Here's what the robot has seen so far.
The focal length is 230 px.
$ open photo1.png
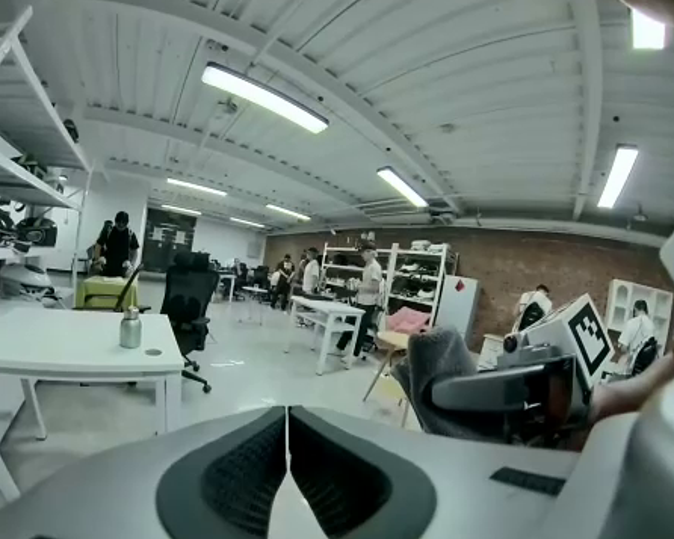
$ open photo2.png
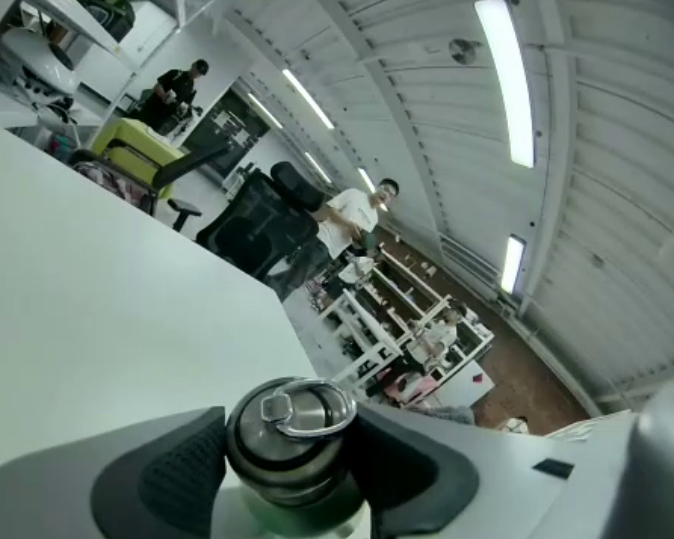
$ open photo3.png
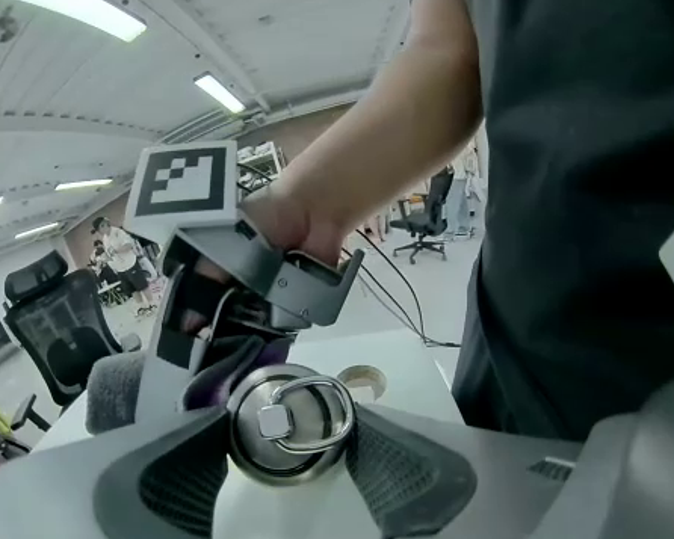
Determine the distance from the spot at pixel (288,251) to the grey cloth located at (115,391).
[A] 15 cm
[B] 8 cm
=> A
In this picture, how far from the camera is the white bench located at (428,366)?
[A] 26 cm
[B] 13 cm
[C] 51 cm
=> A
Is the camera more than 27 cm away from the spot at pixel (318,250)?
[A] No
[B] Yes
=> A
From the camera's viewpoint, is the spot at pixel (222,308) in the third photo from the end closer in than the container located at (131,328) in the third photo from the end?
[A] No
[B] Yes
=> A
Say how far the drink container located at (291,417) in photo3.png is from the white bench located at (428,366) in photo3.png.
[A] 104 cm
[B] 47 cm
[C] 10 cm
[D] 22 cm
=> D
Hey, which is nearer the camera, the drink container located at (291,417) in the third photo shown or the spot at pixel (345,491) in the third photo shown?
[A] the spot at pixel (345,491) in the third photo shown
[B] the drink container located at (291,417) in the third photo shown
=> B
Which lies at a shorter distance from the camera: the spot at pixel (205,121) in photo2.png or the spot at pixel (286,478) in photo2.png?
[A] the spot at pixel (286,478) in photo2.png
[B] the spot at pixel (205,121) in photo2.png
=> A
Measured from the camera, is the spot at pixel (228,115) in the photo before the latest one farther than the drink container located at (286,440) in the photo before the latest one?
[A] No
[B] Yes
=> B
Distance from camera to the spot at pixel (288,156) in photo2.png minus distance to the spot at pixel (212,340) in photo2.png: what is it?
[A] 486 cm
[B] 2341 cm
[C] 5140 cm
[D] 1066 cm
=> A
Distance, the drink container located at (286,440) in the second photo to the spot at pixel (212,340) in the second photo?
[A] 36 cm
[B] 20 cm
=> B
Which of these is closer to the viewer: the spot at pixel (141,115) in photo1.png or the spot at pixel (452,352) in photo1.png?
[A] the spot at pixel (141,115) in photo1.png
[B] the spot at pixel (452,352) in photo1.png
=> B
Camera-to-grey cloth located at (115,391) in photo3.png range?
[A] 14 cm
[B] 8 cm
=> B
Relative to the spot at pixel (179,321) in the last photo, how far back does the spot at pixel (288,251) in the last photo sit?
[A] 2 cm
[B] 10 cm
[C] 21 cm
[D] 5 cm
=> D
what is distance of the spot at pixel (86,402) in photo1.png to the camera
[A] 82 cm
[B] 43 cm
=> A
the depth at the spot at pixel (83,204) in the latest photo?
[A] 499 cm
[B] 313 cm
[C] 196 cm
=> B
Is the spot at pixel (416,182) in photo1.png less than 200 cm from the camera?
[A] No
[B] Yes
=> A
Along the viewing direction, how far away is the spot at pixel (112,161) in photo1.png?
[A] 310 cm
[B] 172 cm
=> A
